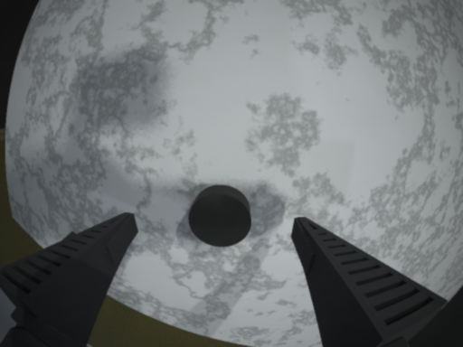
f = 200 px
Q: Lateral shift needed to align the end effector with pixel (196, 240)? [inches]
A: 0.5 to the left
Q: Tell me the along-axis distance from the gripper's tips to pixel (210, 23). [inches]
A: 0.7
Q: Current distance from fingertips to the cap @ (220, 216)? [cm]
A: 0.7
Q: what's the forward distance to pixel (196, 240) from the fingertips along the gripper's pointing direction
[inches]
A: 0.6
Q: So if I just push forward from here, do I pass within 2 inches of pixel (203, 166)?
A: yes
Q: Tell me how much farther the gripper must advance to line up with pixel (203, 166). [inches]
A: 0.6
